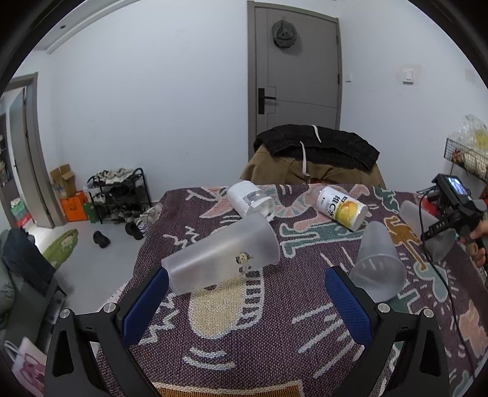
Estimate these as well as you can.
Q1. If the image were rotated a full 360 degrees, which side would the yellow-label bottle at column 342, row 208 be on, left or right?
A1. right

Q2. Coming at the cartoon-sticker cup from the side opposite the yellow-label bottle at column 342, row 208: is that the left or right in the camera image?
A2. left

